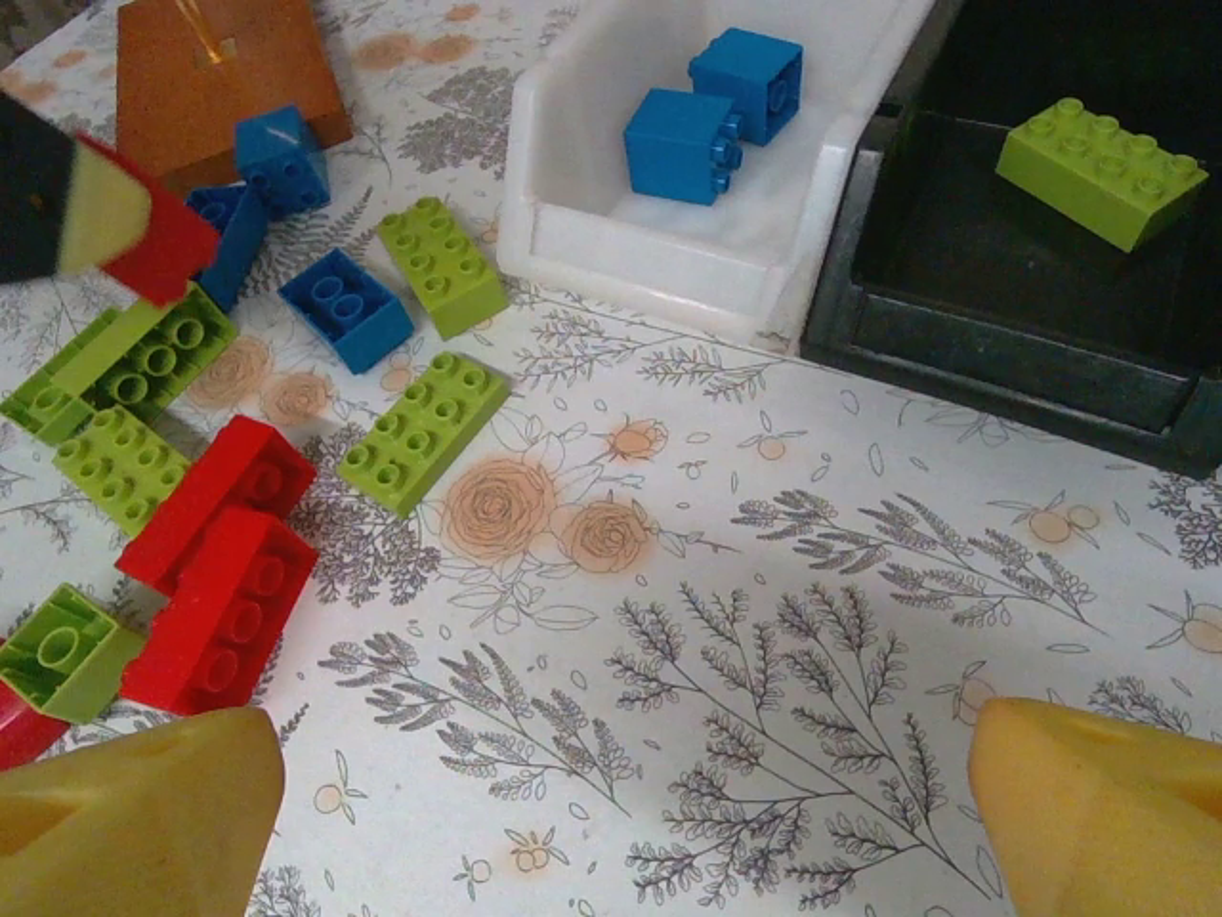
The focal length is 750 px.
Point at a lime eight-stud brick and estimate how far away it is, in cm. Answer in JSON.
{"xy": [1100, 172], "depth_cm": 27.2}
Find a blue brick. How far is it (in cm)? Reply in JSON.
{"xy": [363, 319], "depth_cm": 29.9}
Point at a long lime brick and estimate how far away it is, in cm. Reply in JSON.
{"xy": [455, 285], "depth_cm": 29.8}
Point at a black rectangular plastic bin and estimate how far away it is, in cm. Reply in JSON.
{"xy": [1066, 348], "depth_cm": 21.1}
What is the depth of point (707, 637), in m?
0.228
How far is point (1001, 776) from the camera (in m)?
0.088
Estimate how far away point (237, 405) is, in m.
0.307
